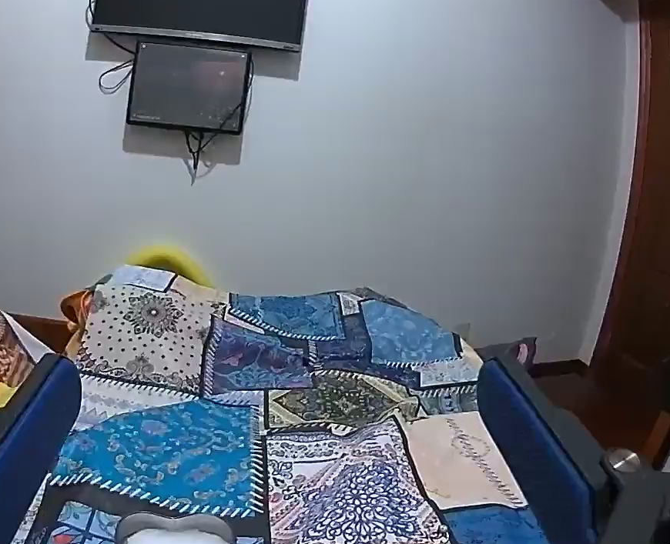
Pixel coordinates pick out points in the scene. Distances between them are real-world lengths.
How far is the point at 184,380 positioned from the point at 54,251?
3.681ft

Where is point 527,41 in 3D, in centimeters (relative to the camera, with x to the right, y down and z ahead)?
(88.3, -98.7, 179.6)

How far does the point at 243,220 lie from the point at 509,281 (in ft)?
4.002

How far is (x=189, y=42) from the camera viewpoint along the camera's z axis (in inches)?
55.44

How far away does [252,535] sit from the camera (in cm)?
39.9

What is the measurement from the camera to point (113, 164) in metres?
1.503

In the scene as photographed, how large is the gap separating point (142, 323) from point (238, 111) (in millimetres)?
956

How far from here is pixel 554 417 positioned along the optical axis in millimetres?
89

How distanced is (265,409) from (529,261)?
68.91 inches

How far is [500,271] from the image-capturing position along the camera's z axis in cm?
204.7

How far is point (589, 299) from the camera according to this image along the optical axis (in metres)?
2.267

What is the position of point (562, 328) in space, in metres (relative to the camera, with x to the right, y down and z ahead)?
(1.192, 0.313, 2.265)

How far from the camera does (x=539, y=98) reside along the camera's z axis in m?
1.878

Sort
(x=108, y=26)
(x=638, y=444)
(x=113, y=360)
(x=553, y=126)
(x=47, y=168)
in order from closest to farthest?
1. (x=113, y=360)
2. (x=108, y=26)
3. (x=47, y=168)
4. (x=638, y=444)
5. (x=553, y=126)

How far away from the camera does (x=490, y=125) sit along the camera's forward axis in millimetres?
1846

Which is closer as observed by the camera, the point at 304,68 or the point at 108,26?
the point at 108,26

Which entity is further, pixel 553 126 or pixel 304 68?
pixel 553 126

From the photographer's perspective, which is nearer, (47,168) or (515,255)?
(47,168)

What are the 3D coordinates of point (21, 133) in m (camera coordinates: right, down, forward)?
(-1.116, -0.481, 1.374)

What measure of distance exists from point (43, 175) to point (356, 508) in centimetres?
158.5

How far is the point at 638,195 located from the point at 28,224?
270.2 centimetres

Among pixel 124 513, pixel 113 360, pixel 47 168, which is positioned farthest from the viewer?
pixel 47 168

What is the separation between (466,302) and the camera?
203.9 centimetres
